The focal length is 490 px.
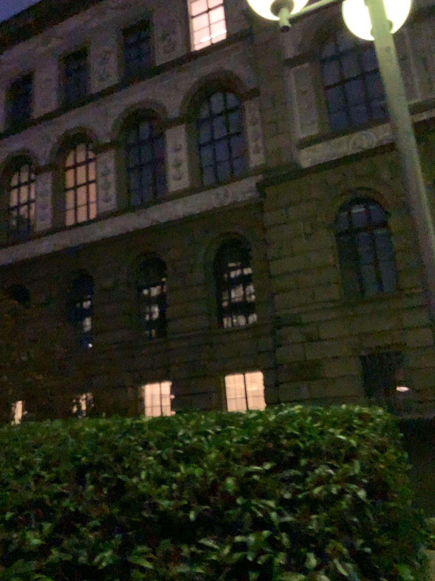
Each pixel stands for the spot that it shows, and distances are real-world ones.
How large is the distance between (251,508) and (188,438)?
70 centimetres

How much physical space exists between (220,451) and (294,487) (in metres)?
0.41

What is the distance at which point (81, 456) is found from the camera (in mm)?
2184

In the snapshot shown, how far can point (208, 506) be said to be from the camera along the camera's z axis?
5.70 ft

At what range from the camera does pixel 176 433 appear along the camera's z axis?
2.29 metres

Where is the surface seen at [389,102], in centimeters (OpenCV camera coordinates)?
(101, -106, 284)

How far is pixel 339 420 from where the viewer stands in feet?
7.52

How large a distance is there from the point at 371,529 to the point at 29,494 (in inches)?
51.1

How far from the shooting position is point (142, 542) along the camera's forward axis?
165 cm

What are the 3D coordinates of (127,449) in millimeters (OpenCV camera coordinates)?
(-399, 734, 2168)

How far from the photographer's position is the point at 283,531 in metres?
1.54

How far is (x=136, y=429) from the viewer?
2455 mm

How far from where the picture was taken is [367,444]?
1980mm

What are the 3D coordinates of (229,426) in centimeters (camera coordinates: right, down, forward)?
(6, 66, 227)

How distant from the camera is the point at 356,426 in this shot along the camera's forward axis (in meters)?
2.18
